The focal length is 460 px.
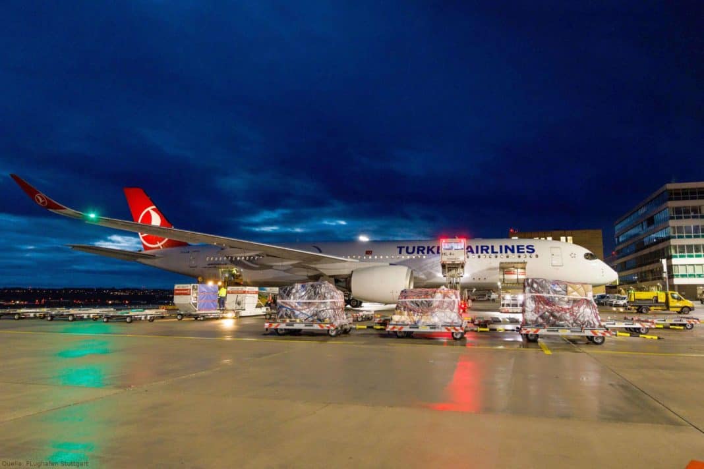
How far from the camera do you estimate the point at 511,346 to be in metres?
11.6

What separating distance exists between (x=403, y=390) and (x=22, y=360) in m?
8.00

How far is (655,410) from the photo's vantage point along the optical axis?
5.55 m

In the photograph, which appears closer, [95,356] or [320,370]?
[320,370]

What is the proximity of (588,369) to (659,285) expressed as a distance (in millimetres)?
67111

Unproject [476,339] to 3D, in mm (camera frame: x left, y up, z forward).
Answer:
(-3582, -3031, 13188)

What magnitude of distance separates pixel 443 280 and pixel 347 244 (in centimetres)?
593

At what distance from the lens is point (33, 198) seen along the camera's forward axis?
628 inches

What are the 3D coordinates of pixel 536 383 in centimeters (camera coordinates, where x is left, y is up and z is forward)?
(-285, -230, 704)

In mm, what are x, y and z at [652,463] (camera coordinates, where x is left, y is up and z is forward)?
(-2498, -1901, 3797)

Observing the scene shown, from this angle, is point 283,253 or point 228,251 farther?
point 228,251

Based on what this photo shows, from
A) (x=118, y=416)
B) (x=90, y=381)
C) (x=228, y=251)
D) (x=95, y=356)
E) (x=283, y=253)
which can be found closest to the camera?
(x=118, y=416)

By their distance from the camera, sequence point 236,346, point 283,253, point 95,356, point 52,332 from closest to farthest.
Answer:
point 95,356
point 236,346
point 52,332
point 283,253

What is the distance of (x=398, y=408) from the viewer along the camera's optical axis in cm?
557

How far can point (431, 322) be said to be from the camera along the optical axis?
13.4m

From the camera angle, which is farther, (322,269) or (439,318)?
(322,269)

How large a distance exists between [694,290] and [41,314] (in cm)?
7364

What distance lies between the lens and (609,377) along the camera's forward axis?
7.61 metres

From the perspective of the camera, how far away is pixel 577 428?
4773 millimetres

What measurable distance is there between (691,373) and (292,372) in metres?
6.96

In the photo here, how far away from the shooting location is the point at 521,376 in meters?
7.62

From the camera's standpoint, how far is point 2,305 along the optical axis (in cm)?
4275

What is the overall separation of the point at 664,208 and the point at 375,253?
60.2 metres
